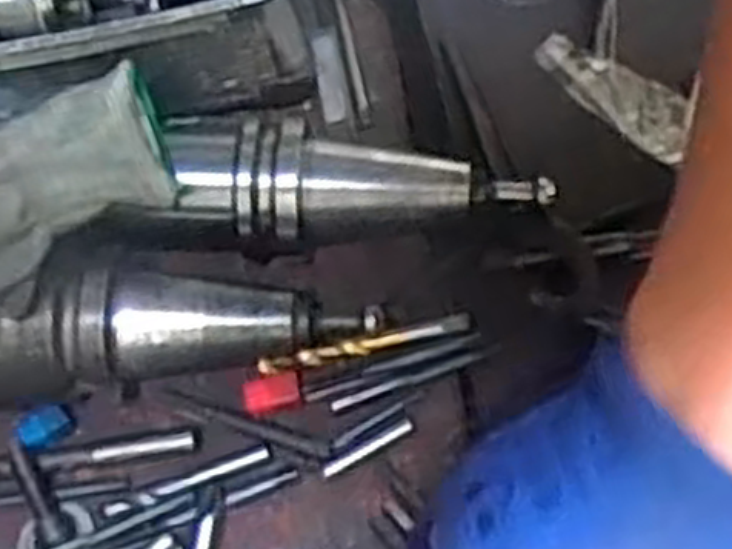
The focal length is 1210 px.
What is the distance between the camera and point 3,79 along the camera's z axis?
0.506 metres

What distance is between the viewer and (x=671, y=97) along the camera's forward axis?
52.5 cm

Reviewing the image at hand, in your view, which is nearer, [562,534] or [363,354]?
[562,534]

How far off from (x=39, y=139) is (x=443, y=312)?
0.172m

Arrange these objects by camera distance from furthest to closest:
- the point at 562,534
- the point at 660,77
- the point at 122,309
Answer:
the point at 660,77 > the point at 122,309 > the point at 562,534

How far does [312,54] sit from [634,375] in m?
0.279

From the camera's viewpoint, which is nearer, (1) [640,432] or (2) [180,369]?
(1) [640,432]

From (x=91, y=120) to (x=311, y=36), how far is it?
13.2 cm

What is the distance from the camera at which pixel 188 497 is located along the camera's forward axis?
474mm

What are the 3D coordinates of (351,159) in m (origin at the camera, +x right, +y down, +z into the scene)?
(-0.006, -0.047, 0.494)

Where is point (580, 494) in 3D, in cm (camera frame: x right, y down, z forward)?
(5.6, 5.7, 31.2)

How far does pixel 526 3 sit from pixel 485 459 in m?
0.299

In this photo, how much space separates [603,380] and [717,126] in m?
0.082

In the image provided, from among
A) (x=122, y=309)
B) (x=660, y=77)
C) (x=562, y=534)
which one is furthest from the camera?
(x=660, y=77)

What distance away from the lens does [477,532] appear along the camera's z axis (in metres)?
0.322

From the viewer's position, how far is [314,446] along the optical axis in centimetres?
48.0

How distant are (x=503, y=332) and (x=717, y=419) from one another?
0.606 feet

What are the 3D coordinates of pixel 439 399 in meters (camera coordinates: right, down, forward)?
(0.029, 0.049, 0.482)

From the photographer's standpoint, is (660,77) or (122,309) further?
(660,77)

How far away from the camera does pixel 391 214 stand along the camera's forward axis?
492 millimetres

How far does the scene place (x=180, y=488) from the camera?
47.8cm

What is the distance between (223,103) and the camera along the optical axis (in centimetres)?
55.1

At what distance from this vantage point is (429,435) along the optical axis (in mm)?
476
